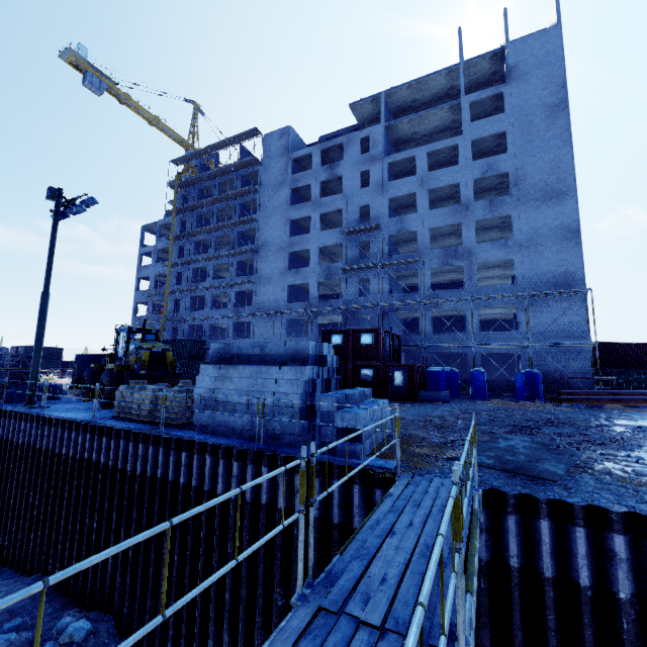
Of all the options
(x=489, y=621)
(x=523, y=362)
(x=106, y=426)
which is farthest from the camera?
(x=523, y=362)

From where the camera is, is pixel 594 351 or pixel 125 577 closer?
pixel 125 577

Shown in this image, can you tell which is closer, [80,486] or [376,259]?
[80,486]

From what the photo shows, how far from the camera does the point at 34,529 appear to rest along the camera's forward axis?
12.7m

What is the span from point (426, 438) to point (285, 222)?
1322 inches

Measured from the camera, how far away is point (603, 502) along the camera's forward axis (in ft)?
18.6

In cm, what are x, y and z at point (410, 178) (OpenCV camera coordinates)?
(884, -1467, 3272)

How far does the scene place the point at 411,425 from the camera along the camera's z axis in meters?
13.4

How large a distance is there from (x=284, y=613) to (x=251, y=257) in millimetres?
37458

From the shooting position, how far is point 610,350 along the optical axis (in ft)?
103

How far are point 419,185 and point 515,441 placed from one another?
2824 centimetres

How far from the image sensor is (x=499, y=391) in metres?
26.8

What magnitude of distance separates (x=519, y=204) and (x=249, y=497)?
102 feet

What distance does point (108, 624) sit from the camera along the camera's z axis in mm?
9945

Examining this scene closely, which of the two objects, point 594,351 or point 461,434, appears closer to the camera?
point 461,434

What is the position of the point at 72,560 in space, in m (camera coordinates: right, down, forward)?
(-8.99, 8.48, 11.57)

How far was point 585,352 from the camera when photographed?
2464 centimetres

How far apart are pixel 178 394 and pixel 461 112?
1476 inches

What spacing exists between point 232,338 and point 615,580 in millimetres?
38982

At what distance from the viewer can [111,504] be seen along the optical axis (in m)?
11.0

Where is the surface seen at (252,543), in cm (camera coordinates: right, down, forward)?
(-183, 565, 831)

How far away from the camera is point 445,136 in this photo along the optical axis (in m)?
36.5

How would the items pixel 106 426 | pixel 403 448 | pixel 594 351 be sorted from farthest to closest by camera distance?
pixel 594 351 > pixel 106 426 > pixel 403 448
